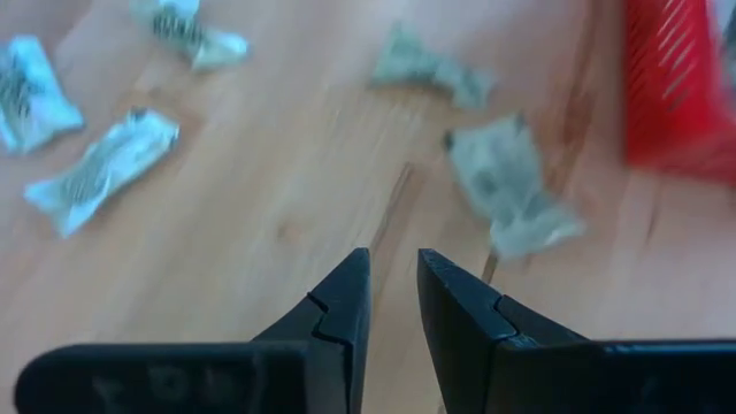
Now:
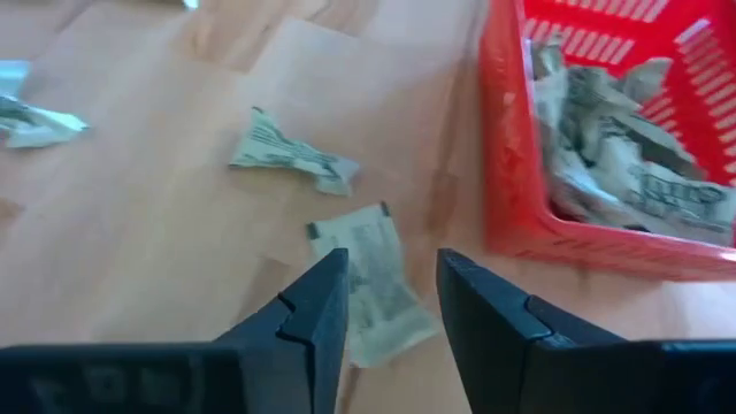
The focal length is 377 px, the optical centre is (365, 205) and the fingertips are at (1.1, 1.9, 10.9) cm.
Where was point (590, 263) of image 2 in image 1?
out of view
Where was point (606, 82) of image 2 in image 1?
out of view
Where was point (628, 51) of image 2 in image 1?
out of view
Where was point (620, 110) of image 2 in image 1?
out of view
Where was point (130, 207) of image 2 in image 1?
[288, 120]
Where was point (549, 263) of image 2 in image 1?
[698, 181]
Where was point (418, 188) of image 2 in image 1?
[553, 101]
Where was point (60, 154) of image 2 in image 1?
[228, 76]
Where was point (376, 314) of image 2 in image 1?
[517, 212]
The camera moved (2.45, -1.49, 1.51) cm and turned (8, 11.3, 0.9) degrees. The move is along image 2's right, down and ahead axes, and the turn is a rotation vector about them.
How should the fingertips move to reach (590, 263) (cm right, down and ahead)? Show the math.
In image 1: out of view, so can't triangulate
Depth by eye ≈ 15.3 cm
Right of the camera ≈ 9.3 cm
Down from the camera ≈ 2.4 cm
Offset = (right, down, depth) − fingertips = (9.3, 2.4, 15.3) − (1.1, 1.9, 10.9) = (8.2, 0.5, 4.4) cm
Would closing now pinch that exact spot? no
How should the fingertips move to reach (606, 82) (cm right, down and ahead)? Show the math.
In image 1: out of view, so can't triangulate
Depth by eye ≈ 15.9 cm
Right of the camera ≈ 10.3 cm
Down from the camera ≈ -5.3 cm
Offset = (right, down, depth) − fingertips = (10.3, -5.3, 15.9) − (1.1, 1.9, 10.9) = (9.2, -7.2, 5.0) cm
Would closing now pinch that exact spot? no
